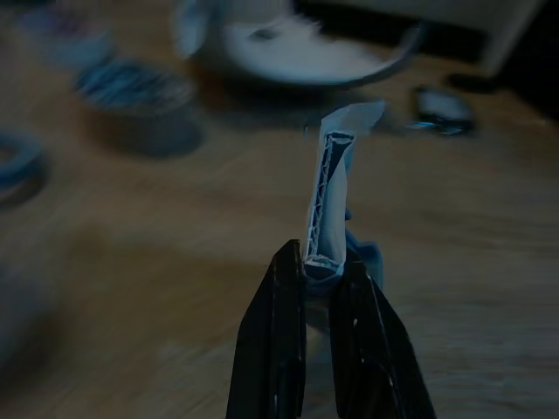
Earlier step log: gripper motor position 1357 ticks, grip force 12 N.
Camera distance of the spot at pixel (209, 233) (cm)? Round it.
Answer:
It's about 20 centimetres away.
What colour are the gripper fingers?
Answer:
The gripper fingers are black.
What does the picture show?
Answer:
A dim, bluish view of two dark gripper fingers holding a thin, pale folded piece above a brown surface, with blurry objects including a round container in the background.
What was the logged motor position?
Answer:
The logged motor position was 1357 ticks.
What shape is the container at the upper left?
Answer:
It is round, like a short cylinder.
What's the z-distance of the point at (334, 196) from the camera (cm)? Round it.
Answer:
That's 10 centimetres.
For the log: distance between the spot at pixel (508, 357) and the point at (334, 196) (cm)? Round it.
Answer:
15 centimetres or so.
